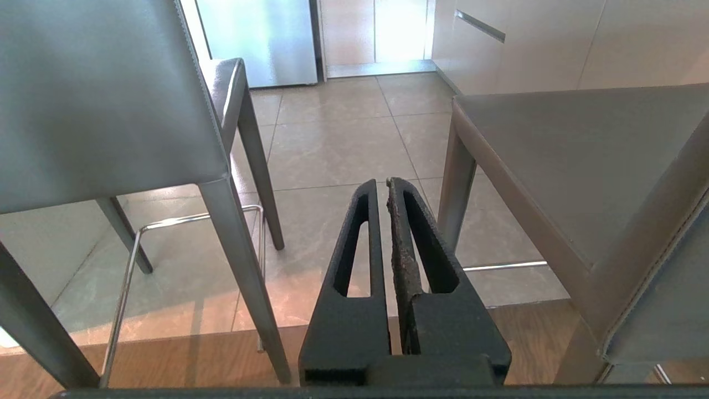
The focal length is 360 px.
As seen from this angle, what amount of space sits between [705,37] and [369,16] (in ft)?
5.716

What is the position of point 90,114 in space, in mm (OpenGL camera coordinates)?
(-271, 89, -353)

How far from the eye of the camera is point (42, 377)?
77.4 centimetres

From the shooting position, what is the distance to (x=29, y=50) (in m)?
0.310

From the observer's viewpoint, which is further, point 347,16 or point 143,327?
point 347,16

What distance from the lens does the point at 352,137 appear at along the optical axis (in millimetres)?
1626

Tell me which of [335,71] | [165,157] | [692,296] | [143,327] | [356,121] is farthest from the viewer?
[335,71]

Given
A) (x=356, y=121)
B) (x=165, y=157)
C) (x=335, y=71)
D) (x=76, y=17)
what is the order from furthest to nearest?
(x=335, y=71), (x=356, y=121), (x=165, y=157), (x=76, y=17)

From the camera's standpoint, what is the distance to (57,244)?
96.0 cm

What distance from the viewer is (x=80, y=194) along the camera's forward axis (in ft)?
1.320

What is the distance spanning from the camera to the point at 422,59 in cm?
225.2

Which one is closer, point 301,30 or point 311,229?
point 311,229

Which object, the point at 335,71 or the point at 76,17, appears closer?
the point at 76,17

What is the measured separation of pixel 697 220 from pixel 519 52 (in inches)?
47.04

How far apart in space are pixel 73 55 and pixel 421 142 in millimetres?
1351

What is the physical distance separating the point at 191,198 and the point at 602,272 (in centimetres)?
131.9

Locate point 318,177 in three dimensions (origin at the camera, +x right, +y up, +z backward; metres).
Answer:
(-0.148, 0.096, -1.373)

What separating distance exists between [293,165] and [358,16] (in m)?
1.132

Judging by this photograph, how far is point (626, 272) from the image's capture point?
8.68 inches

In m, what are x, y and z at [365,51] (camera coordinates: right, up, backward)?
(0.052, 0.938, -2.178)

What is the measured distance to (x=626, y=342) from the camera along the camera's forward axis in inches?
9.19

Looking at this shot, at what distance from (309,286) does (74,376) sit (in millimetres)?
514

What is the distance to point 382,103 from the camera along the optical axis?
190.9 cm
